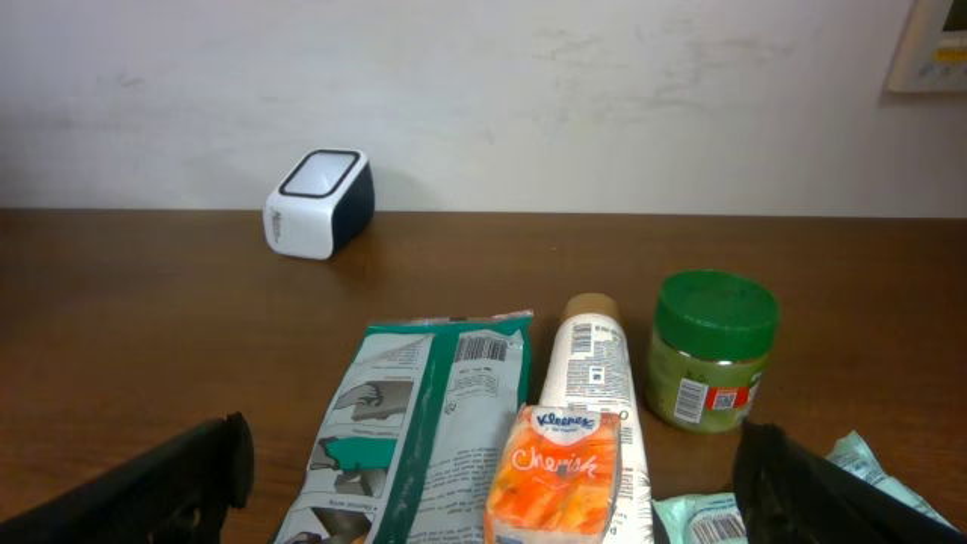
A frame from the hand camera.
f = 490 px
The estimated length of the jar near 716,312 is 10.0 cm.
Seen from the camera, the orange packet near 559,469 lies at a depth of 22.5 cm.
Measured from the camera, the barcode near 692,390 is 29.0 cm away.
